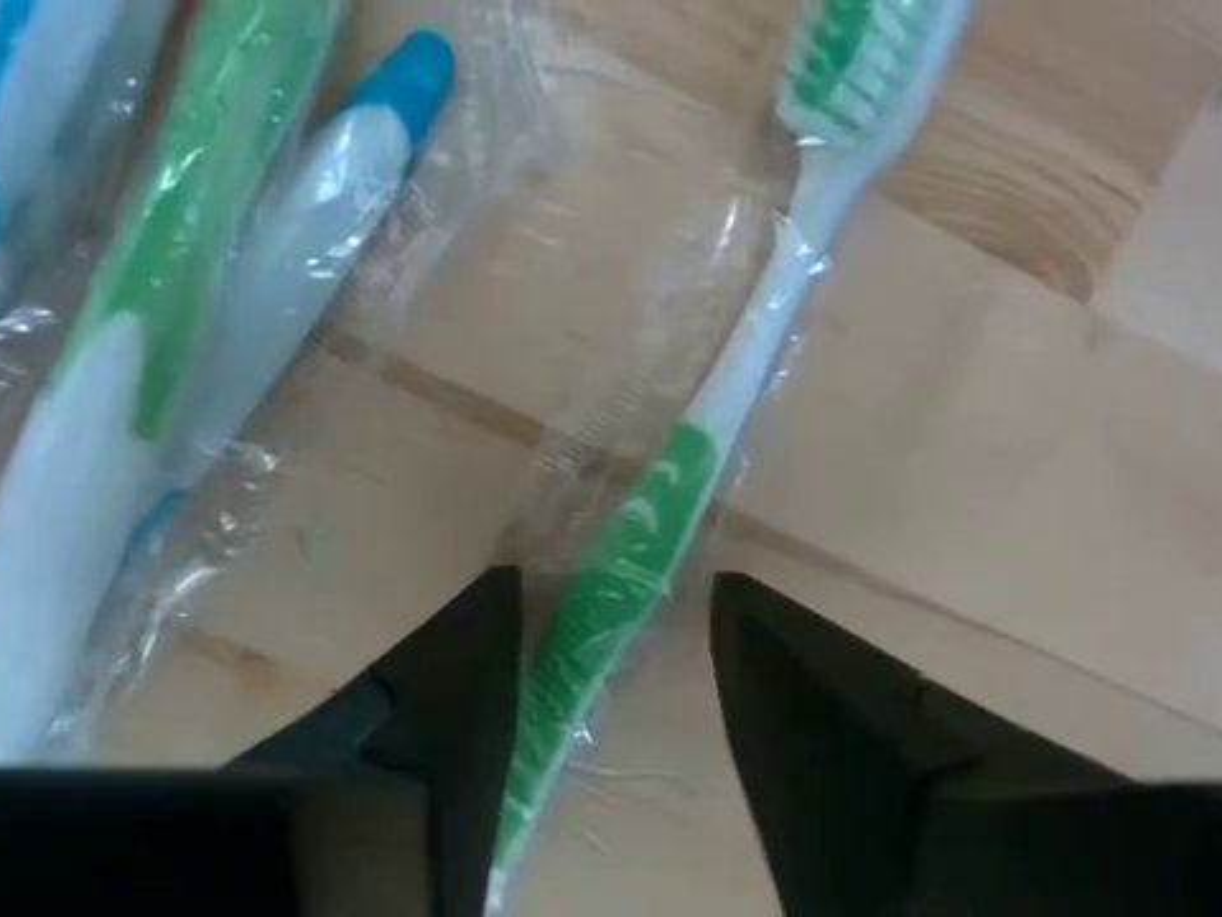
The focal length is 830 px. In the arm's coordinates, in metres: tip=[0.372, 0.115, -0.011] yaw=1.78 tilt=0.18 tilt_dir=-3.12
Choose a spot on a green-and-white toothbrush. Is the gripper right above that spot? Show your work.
Green-and-white toothbrush: at (744, 383)
Going straight down, the gripper lands at: (620, 601)
Error right in the image ≈ 0.014 m
Error up in the image ≈ 0.029 m
Image right, in the arm's axes = (cos(yaw), sin(yaw)) = (cos(1.78), sin(1.78)) = (-0.208, 0.978)
Image up, in the arm's axes = (-sin(yaw), cos(yaw)) = (-0.978, -0.208)
Move = error right * image right + error up * image up = 0.014 * (-0.208, 0.978) + 0.029 * (-0.978, -0.208) = (-0.031, 0.008) m
Target = tip + move = (0.372, 0.115) + (-0.031, 0.008) = (0.341, 0.123) m
Length of the move = sqrt((-0.031)^2 + 0.008^2) = 0.032 m
Lined up (within 0.02 m)? 0.032 >= 0.02, so no
